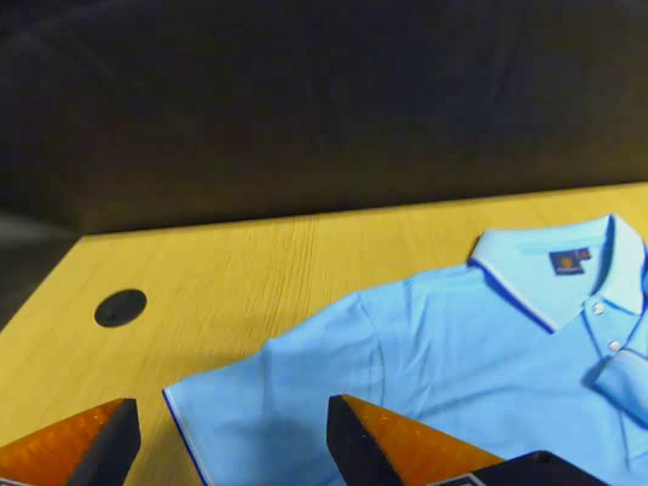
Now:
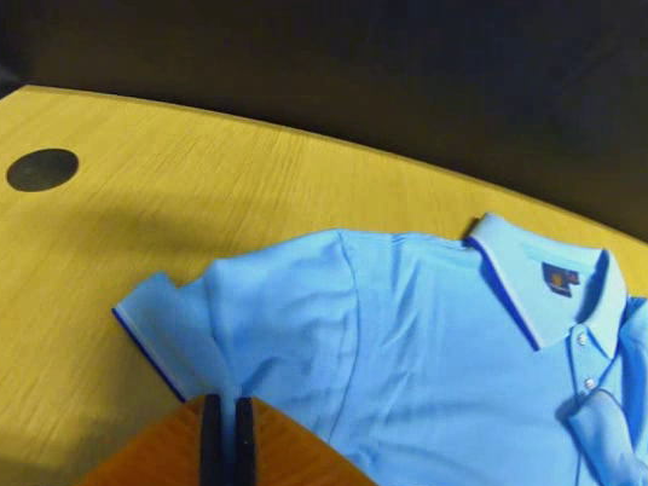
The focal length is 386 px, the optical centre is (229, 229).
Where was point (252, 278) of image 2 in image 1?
[294, 345]
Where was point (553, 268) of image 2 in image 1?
[560, 254]
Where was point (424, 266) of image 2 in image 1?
[434, 296]
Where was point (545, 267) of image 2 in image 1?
[553, 256]
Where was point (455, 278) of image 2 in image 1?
[462, 297]
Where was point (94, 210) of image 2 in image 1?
[168, 330]
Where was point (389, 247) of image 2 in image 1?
[401, 291]
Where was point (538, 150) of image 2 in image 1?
[509, 156]
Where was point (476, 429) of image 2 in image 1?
[507, 417]
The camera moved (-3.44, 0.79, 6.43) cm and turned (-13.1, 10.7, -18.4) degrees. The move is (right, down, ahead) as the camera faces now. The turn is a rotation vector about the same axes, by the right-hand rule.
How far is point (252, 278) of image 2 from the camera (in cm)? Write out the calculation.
Match in image 1: (294, 345)
Lens distortion: too large to triangulate
Depth ≈ 18.4 cm
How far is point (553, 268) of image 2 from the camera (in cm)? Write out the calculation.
Match in image 1: (560, 254)
Lens distortion: too large to triangulate
Depth ≈ 20.2 cm
